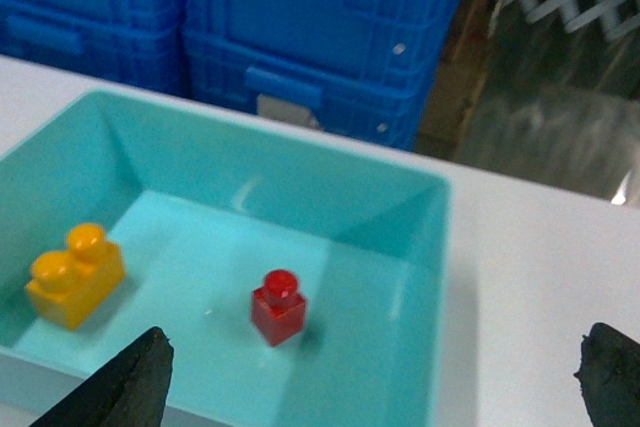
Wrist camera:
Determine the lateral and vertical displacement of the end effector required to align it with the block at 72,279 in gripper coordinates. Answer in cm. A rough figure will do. left: 19cm, down: 13cm
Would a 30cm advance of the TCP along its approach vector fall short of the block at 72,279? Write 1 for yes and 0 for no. 0
